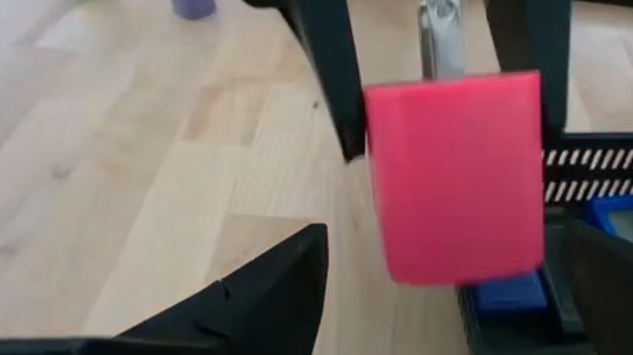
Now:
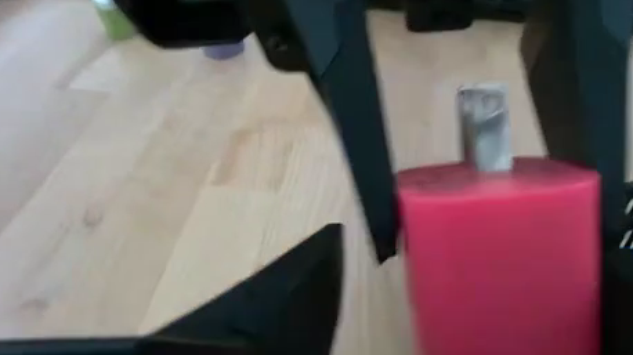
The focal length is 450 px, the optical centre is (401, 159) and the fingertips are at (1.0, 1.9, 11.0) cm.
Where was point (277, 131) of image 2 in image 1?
[248, 89]
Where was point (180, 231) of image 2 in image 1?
[151, 182]
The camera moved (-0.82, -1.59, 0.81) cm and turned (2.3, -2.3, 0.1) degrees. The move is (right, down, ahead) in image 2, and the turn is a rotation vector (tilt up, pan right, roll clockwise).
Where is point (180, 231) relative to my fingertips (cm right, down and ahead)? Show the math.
Match in image 1: (151, 182)
Lens distortion: small
Corrected for the turn = (151, 182) rotated by (-2.3, 2.3, -0.1) degrees = (174, 200)
Shift in y = 200 − 231 = -31 px
Pixels from centre = 200 − 159 = 41 px
Depth = (focal length × move down − pixels from centre × move ahead) / shift = (450 × (-1.59) − 41 × 0.81) / (-31) = (-715.5 − 33.21) / (-31) = -748.71 / (-31) = 24.2 cm
Right of the camera = (x − centre x) × depth / focal length = (180 − 401) × 24.2 / 450 = -11.9 cm
Down from the camera = (y − centre y) × depth / focal length = (231 − 159) × 24.2 / 450 = 3.9 cm
From the fingertips = (right, down, depth) − fingertips = (-11.9, 3.9, 24.2) − (1.0, 1.9, 11.0) = (-12.9, 2.0, 13.2) cm
Would the fingertips close on that exact spot? no
